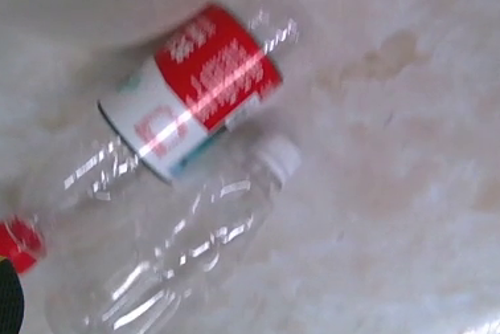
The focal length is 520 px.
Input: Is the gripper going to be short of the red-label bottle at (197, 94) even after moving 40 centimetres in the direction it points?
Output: No.
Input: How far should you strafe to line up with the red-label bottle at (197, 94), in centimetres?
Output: 4.4 centimetres left.
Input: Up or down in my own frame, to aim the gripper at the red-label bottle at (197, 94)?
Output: Down.
